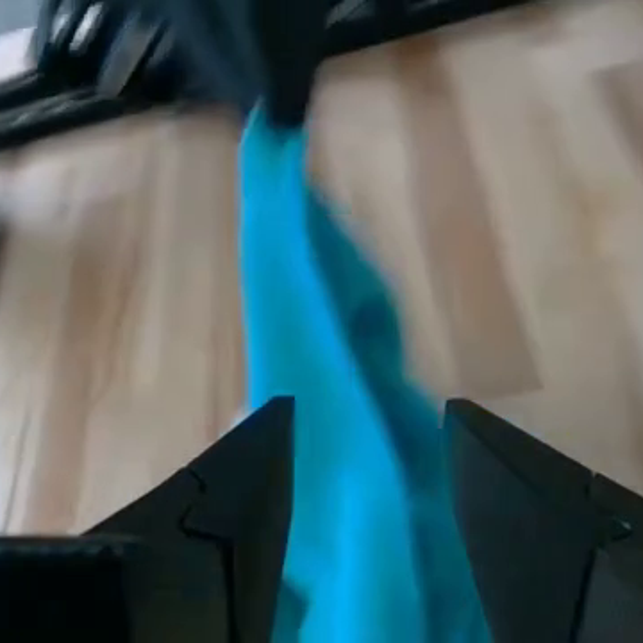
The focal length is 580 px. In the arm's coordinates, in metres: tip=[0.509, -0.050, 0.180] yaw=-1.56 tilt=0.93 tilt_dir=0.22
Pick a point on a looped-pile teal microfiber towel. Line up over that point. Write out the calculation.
Looped-pile teal microfiber towel: pixel (377, 588)
Going straight down, the gripper lands at: (460, 577)
Gap right in the image ≈ -0.037 m
Gap up in the image ≈ -0.005 m
Image right, in the arm's axes = (cos(yaw), sin(yaw)) = (cos(-1.56), sin(-1.56)) = (0.011, -1.000)
Image up, in the arm's axes = (-sin(yaw), cos(yaw)) = (1.000, 0.011)
Move = gap right · image right + gap up · image up = -0.037 · (0.011, -1.000) + (-0.005) · (1.000, 0.011) = (-0.005, 0.037) m
Target = tip + move = (0.509, -0.050) + (-0.005, 0.037) = (0.504, -0.013) m
Distance to move = √((-0.005)² + 0.037²) = 0.037 m
Lined up to begin with (within 0.02 m)? 0.037 ≥ 0.02, so no
